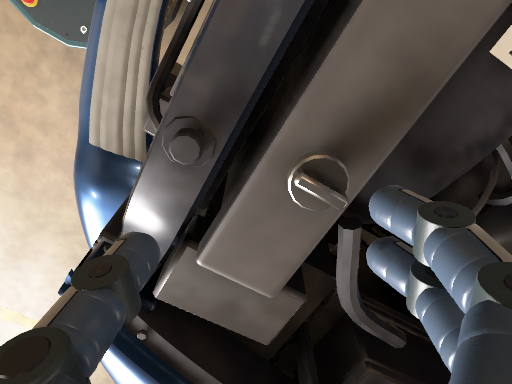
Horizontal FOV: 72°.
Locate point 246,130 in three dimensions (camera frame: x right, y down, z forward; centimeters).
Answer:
(-1.0, -6.4, 36.1)

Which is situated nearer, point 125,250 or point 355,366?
point 125,250

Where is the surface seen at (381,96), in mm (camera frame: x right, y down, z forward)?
(103, -78, 287)

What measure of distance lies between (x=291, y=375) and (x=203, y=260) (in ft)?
1.306

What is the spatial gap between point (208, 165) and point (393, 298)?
3.049 feet

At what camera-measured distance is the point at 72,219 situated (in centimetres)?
156.5

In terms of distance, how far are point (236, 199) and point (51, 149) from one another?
4.505 feet

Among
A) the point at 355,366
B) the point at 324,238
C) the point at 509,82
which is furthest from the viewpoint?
the point at 324,238

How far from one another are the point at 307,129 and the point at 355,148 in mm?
46

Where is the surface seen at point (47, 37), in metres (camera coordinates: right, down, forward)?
(-0.740, -0.548, 1.242)

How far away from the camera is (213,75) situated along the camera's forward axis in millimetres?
274

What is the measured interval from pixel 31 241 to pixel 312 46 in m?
1.670

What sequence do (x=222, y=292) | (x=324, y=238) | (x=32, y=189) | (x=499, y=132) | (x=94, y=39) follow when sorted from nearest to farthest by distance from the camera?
1. (x=499, y=132)
2. (x=222, y=292)
3. (x=324, y=238)
4. (x=94, y=39)
5. (x=32, y=189)

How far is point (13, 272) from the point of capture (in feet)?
5.560

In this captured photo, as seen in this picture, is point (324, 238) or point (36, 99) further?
point (36, 99)

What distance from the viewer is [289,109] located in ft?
0.977

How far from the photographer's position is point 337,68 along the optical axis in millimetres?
278

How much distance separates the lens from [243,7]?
0.833 feet

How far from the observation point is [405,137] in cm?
34.3

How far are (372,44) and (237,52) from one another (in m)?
0.104

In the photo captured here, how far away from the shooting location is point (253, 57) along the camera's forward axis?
268 millimetres

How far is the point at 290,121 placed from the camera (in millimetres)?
297

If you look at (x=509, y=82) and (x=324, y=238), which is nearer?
(x=509, y=82)
